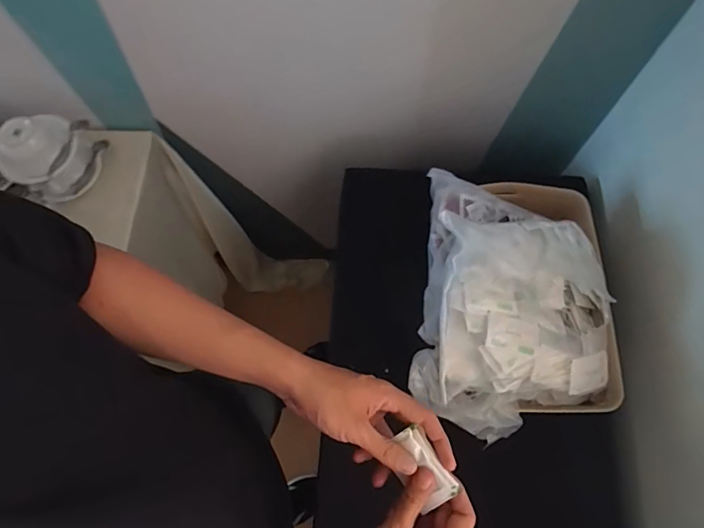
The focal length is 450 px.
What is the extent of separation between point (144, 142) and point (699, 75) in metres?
1.02

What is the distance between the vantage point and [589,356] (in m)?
0.59

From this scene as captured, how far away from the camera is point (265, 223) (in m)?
1.35

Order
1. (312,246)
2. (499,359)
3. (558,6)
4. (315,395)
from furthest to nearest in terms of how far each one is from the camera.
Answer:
(312,246) → (558,6) → (499,359) → (315,395)

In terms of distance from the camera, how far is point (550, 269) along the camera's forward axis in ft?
1.98

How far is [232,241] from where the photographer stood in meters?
1.41

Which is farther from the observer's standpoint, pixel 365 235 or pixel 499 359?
pixel 365 235

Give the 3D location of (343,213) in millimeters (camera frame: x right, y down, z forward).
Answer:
(-19, -107, 953)

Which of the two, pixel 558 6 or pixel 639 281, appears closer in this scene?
pixel 558 6

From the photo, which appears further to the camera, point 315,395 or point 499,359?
point 499,359

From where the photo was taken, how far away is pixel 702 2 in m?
0.61

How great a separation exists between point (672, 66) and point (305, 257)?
1119 millimetres

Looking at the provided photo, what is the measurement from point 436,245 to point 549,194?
21.6 centimetres

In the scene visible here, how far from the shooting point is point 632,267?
0.82 metres

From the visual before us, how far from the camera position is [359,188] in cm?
90.9

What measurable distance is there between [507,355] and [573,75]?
0.52m

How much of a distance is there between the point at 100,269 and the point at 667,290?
86.8cm

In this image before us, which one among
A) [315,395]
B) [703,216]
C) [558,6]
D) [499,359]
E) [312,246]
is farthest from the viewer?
[312,246]

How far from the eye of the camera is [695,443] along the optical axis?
688mm

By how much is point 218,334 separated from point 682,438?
2.383 feet

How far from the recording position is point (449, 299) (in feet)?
1.97

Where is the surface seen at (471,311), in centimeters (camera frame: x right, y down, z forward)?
(15.7, 6.2, 58.7)

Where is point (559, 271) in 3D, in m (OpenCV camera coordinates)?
(0.280, 0.010, 0.605)
